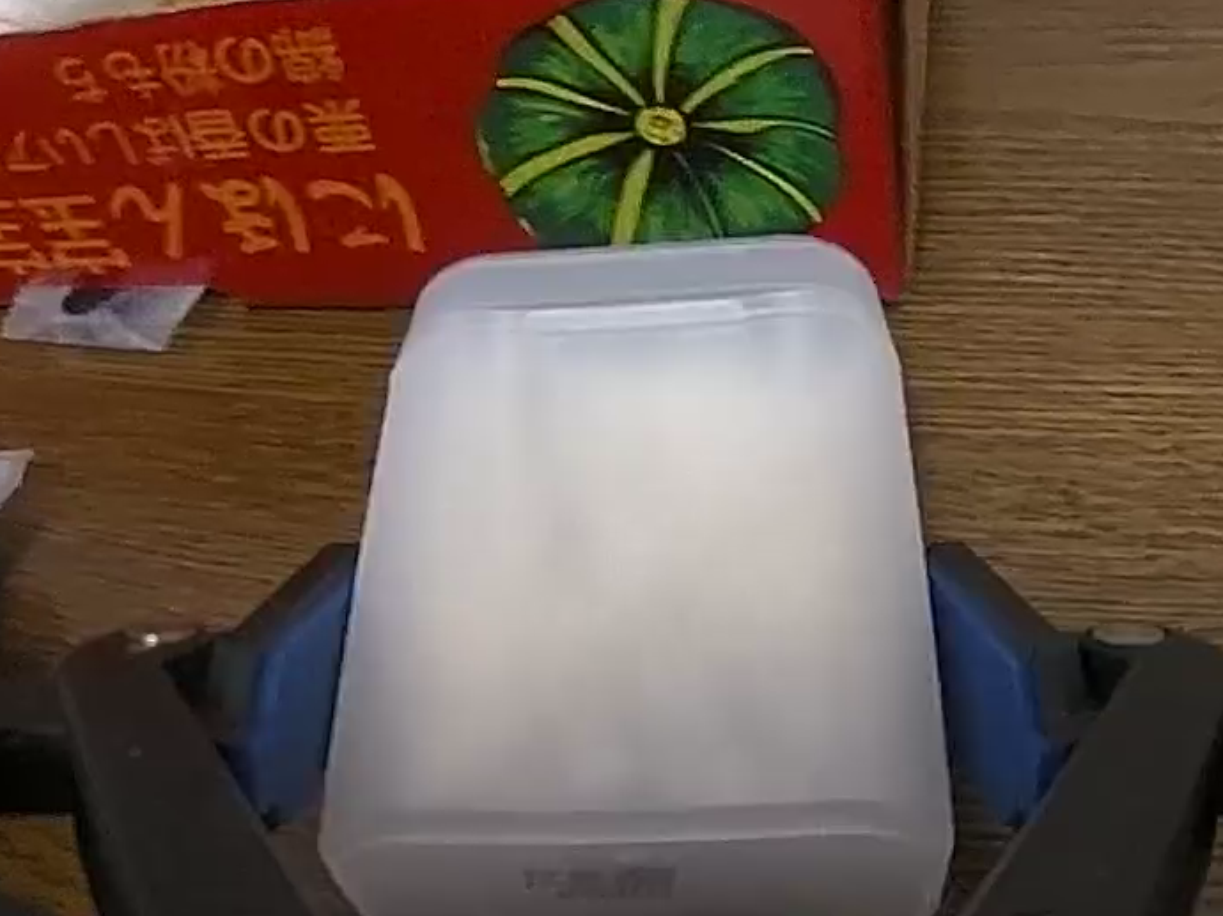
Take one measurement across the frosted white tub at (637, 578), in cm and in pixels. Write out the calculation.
True span: about 5.3 cm
Opposite edges: (354, 584), (928, 586)
Span in pixels = sqrt((928 - 354)^2 + (586 - 584)^2) = 574 px
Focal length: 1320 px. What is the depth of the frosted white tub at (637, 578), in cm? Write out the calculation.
Depth = focal length * true span / span in pixels = 1320 * 5.3 / 574 = 12.2 cm
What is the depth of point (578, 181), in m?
0.22
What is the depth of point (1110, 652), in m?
0.10
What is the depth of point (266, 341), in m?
0.25
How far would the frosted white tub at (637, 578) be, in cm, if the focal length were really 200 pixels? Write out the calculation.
Depth = focal length * true span / span in pixels = 200 * 5.3 / 574 = 1.8 cm
